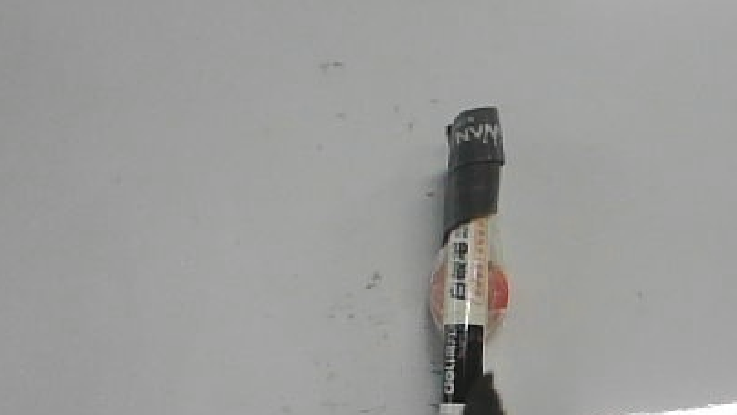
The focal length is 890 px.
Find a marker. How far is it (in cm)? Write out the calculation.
Position in the image: (472, 136)
Edge pixels: (443, 290), (498, 291)
Size in pixels = √((498 - 443)² + (291 - 290)²) = 55 px
Real size ≈ 2.1 cm
Depth = focal length · real size / size in pixels = 890 · 2.1 / 55 = 34.0 cm
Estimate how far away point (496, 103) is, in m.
0.359
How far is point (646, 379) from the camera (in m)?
0.333
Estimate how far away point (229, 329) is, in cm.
34.8
